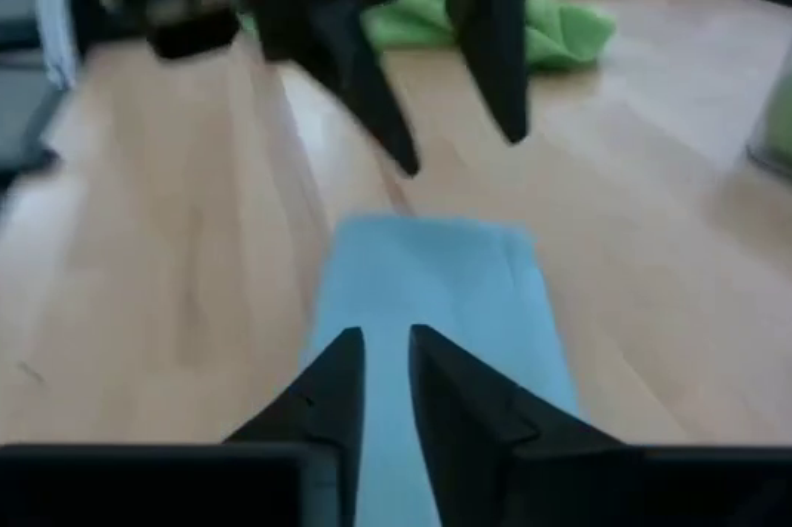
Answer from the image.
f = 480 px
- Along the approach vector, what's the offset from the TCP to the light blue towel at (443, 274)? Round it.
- About 11 cm.
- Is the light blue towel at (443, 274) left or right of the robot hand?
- Right.
